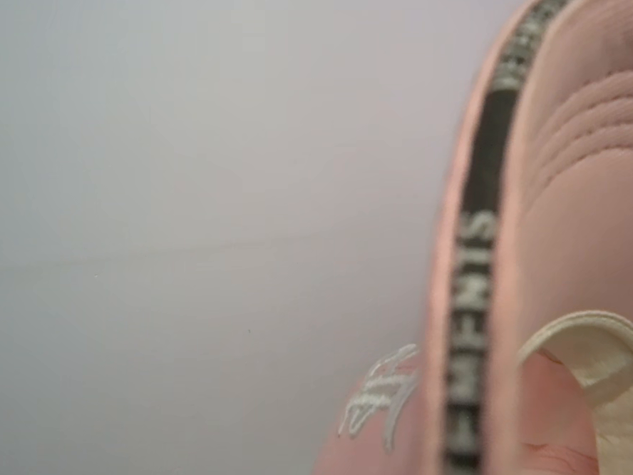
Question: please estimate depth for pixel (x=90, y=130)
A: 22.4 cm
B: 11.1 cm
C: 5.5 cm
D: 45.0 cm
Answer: D

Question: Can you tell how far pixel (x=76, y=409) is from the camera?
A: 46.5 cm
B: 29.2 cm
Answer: A

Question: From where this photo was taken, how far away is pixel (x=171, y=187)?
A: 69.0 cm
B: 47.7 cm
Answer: B

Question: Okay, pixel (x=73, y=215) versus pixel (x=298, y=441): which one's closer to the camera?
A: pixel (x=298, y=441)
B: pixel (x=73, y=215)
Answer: B

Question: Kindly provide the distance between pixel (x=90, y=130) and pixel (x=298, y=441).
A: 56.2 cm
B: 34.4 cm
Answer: B

